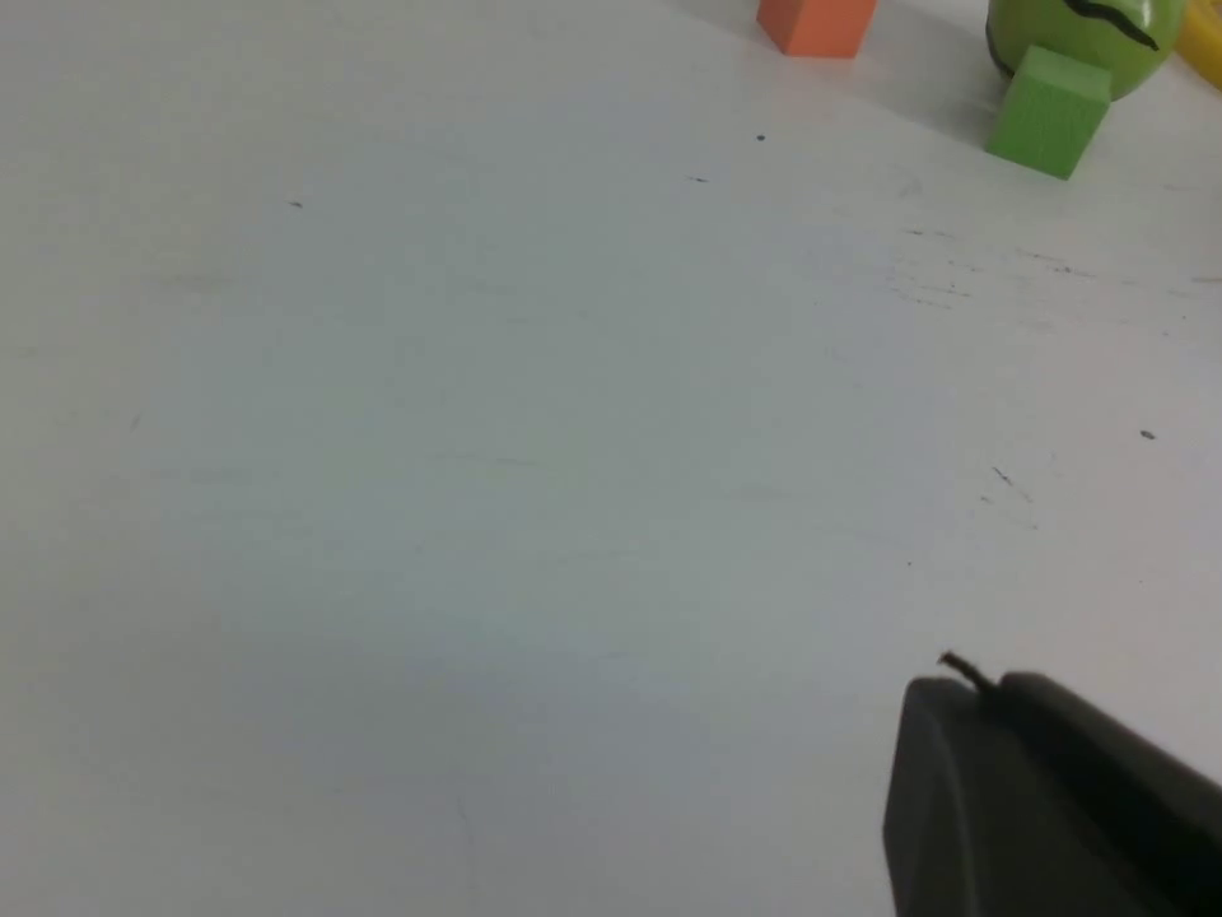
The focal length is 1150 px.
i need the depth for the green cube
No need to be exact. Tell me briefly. About 0.46 meters from the camera.
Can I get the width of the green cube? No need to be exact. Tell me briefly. Somewhere near 0.04 meters.
